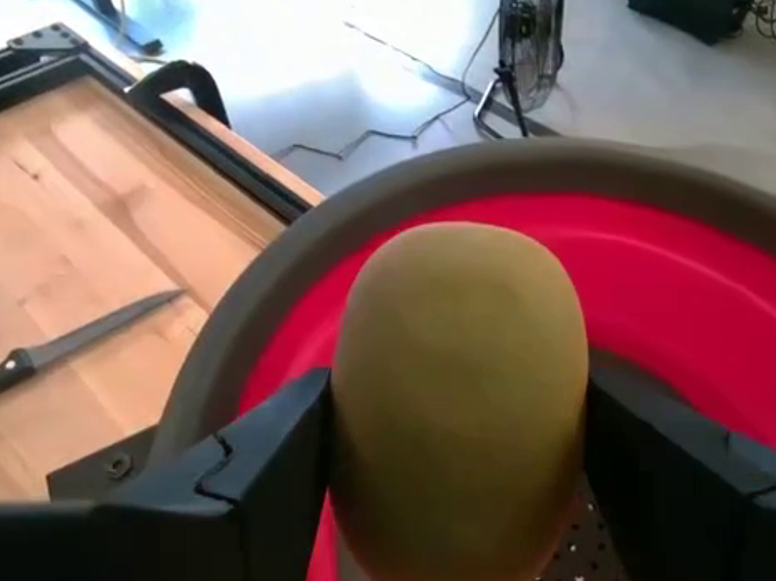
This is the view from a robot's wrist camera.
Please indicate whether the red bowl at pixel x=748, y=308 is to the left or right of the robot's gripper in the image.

Right.

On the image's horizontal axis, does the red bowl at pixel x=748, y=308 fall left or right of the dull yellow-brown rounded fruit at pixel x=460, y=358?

Right.

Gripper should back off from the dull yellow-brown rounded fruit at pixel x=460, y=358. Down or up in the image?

Down.

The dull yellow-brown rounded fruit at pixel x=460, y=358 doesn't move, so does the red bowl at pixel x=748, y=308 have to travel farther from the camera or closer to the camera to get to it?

Closer.

